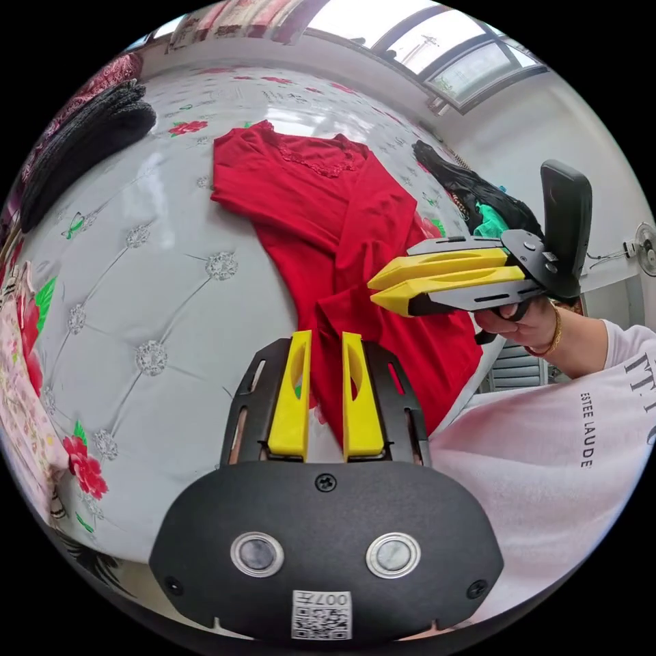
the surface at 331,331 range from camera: 189 millimeters
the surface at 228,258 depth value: 163 millimeters
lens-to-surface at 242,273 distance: 167 millimeters
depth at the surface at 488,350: 366 millimeters
